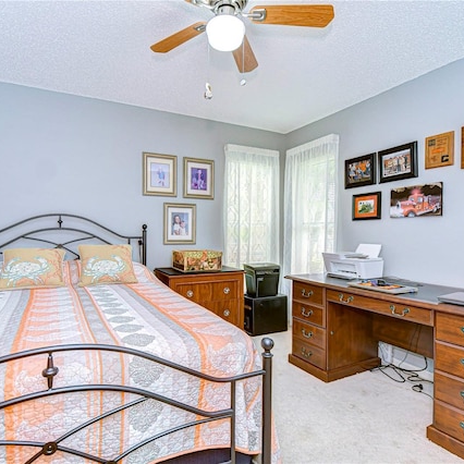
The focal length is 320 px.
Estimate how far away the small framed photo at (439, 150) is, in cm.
253.3
